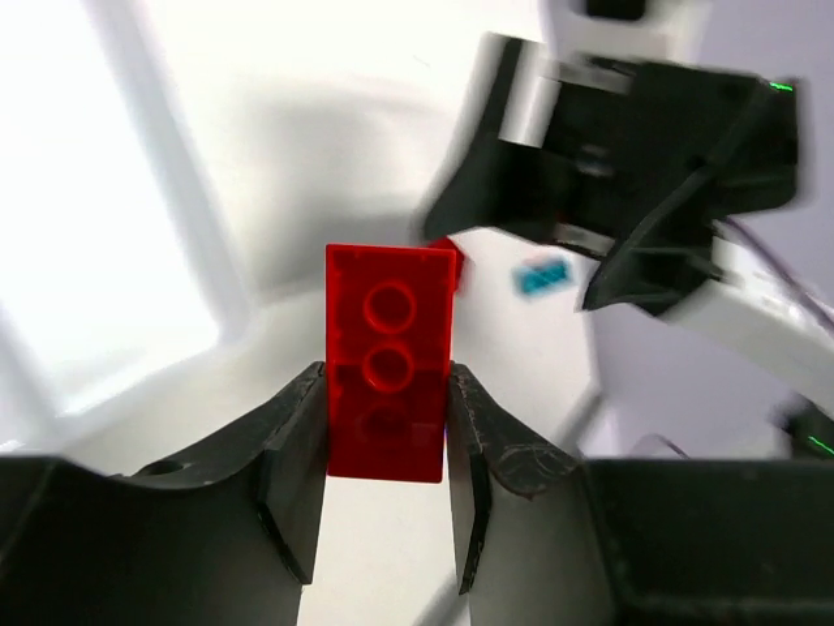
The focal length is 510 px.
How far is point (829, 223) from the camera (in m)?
0.696
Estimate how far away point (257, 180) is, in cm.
32.1
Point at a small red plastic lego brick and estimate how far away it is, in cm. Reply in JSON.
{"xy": [388, 294], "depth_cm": 13.3}
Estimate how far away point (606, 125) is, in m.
0.276
